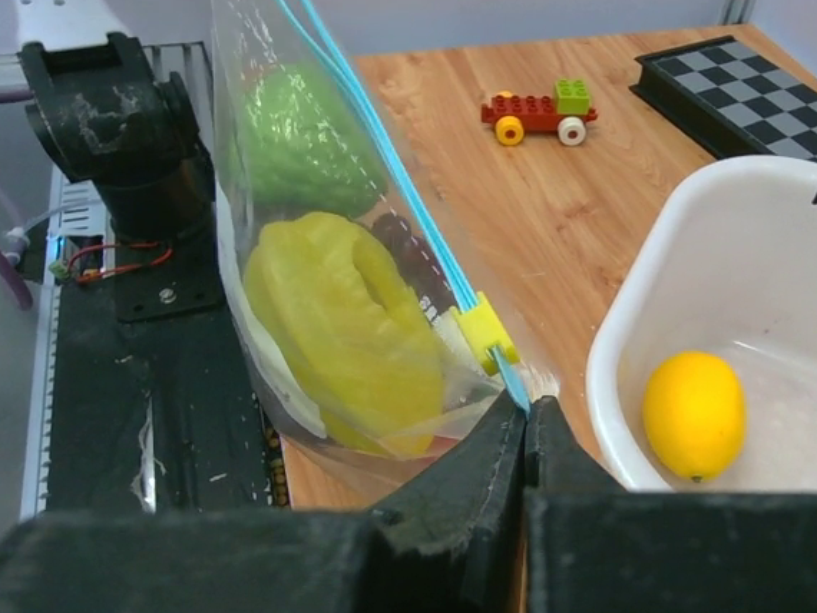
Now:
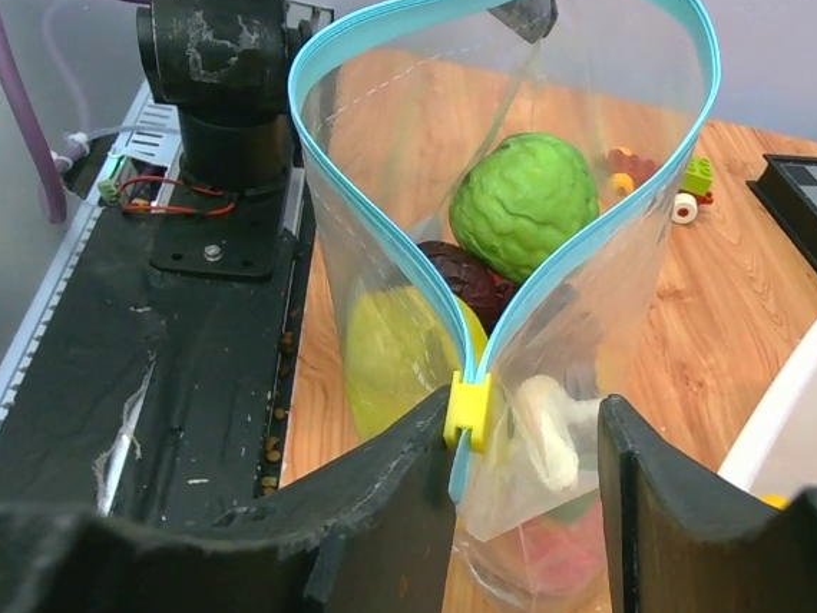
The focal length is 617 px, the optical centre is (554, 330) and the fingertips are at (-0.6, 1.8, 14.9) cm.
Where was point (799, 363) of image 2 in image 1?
[654, 239]
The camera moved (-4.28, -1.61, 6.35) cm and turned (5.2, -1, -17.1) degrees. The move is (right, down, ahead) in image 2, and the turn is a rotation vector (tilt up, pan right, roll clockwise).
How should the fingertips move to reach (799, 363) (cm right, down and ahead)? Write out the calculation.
Match in image 1: (654, 239)
Lens distortion: small
With the camera's turn undone = (654, 239) rotated by (-5.2, 1, 17.1) degrees = (678, 329)
Parallax in x = 678 - 799 = -121 px
Pixels from centre = 678 - 554 = 124 px
Depth = (focal length × move right - pixels from centre × move ahead) / parallax = (617 × (-4.28) - 124 × 6.35) / (-121) = (-2640.76 - 787.4) / (-121) = -3428.16 / (-121) = 28.3 cm
Right of the camera = (x - centre x) × depth / focal length = (799 - 554) × 28.3 / 617 = 11.2 cm
Down from the camera = (y - centre y) × depth / focal length = (363 - 330) × 28.3 / 617 = 1.5 cm
Offset = (right, down, depth) - fingertips = (11.2, 1.5, 28.3) - (-0.6, 1.8, 14.9) = (11.8, -0.3, 13.4) cm
Between the fingers? no
